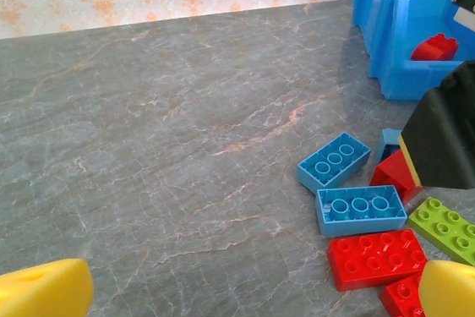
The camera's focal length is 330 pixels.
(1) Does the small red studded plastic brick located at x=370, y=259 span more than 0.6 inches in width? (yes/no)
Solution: yes
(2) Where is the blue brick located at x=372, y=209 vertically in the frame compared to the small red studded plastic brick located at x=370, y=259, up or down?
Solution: up
